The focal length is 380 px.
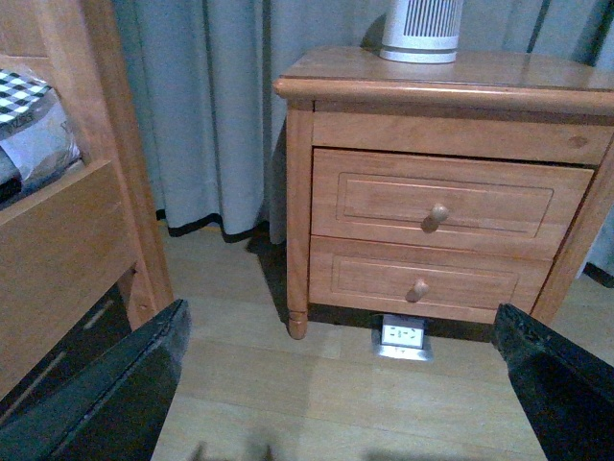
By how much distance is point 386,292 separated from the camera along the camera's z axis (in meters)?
0.65

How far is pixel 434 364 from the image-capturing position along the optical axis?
0.71 meters

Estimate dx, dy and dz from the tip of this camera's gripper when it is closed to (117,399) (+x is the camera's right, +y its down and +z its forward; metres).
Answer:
(-0.043, 0.008, -0.032)

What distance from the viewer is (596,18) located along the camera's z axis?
2.216 ft

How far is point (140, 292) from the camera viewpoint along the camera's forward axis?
0.64 metres

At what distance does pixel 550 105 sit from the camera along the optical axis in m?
0.45

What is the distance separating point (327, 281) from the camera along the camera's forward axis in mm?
665

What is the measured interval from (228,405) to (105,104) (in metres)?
0.49

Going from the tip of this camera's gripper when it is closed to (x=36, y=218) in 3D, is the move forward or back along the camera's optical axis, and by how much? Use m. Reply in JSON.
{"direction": "forward", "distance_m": 0.305}

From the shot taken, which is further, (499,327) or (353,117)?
(353,117)

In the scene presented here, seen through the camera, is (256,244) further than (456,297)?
Yes

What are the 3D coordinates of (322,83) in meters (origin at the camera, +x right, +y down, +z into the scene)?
(0.020, -0.192, 0.479)

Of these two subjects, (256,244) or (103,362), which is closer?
(103,362)

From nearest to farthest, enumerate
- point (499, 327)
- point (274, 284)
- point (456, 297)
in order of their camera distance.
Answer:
point (499, 327) → point (456, 297) → point (274, 284)

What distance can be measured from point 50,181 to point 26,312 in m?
0.15

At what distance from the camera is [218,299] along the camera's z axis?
864mm

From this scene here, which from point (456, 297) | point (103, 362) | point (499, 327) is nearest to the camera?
point (103, 362)

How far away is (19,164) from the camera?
1.328ft

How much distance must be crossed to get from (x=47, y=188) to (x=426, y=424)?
24.96 inches

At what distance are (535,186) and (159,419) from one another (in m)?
0.55

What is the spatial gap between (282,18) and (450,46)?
31.0cm

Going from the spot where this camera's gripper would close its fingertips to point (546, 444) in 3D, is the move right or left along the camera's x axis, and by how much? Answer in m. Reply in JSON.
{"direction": "right", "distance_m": 0.044}

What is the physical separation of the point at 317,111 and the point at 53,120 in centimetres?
32.2

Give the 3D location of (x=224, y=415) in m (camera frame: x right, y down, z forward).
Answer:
(-0.136, 0.295, 0.627)

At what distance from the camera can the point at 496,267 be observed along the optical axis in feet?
1.92

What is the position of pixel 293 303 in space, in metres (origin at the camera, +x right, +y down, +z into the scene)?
(-0.025, 0.123, 0.706)

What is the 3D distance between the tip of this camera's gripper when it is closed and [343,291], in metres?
0.58
